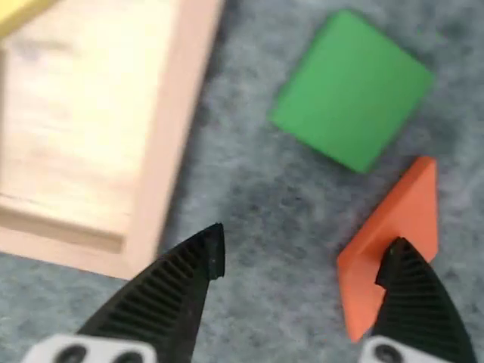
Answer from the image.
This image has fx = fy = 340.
- To centre the red triangle in the next shot, should the wrist yaw left or right?
= right
- If the camera panned right, would the green square's distance from the centre of the view grow?
= no
